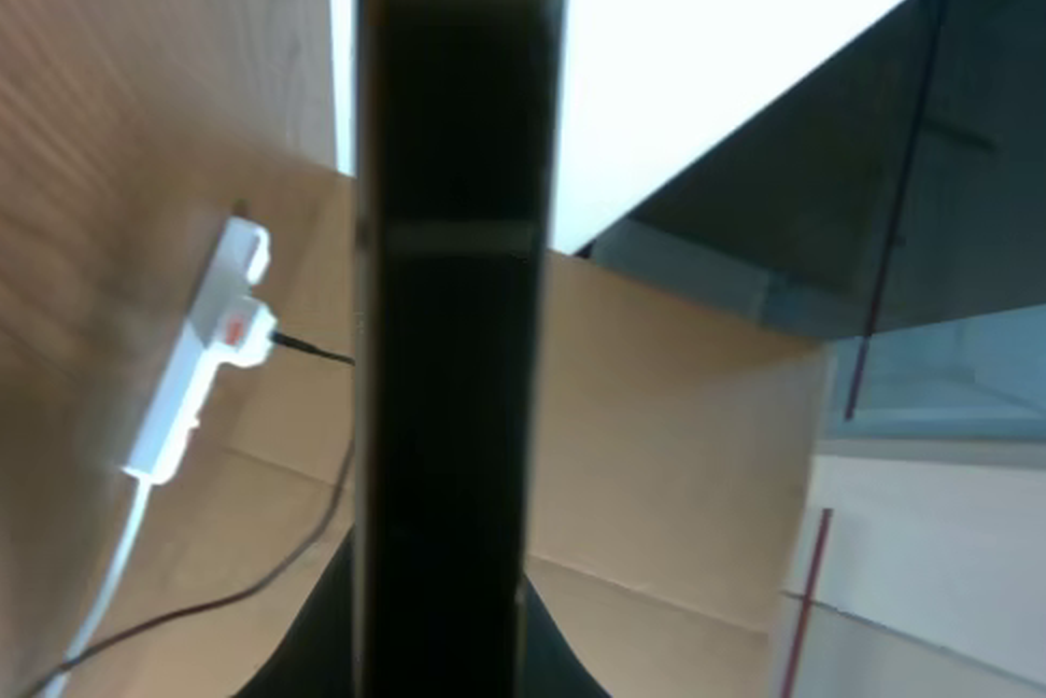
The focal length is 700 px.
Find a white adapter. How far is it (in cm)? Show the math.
Position in the image: (231, 324)
Endpoints: (162, 482), (268, 240)
Size in pixels = √((268 - 162)² + (482 - 240)²) = 264 px
True size ≈ 20.7 cm
Depth = focal length · true size / size in pixels = 700 · 20.7 / 264 = 54.9 cm
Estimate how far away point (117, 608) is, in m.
0.667
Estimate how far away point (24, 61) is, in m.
0.228
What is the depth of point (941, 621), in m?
2.369
